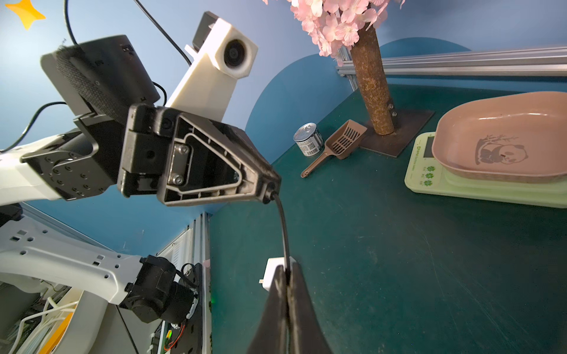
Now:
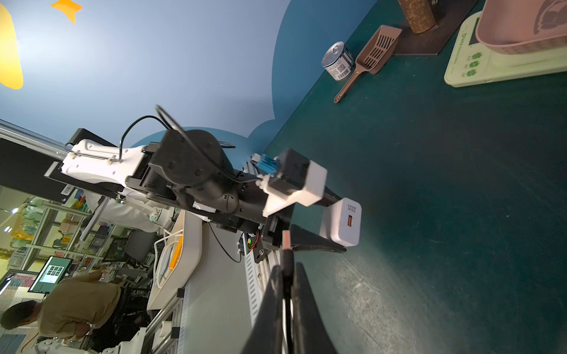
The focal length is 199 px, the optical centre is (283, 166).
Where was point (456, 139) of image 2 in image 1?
[418, 245]
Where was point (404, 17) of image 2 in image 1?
[369, 118]
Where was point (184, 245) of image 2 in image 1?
[70, 329]
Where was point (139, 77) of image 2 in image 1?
hidden
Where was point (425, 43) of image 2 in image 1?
[386, 144]
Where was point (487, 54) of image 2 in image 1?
[440, 170]
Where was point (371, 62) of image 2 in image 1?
[338, 147]
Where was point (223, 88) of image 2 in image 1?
hidden
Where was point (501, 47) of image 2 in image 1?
[454, 169]
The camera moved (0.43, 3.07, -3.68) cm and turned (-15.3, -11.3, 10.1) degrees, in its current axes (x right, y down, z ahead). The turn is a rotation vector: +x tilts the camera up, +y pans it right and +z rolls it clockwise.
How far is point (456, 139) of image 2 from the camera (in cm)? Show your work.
Match in image 1: (418, 245)
Lens distortion: small
Corrected for the turn = (418, 245) rotated by (15.3, 11.3, -10.1) degrees = (484, 166)
Disparity in x = 484 − 456 = 28 px
Pixels from centre = 484 − 283 = 201 px
Depth = (focal length × move right − pixels from centre × move ahead) / disparity = (199 × 0.43 − 201 × (-3.68)) / 28 = (85.57 − (-739.68)) / 28 = 825.25 / 28 = 29.5 cm
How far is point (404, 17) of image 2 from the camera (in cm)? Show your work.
Match in image 1: (369, 118)
Lens distortion: small, but non-square pixels can throw off triangulation
Estimated depth ≈ 48.9 cm
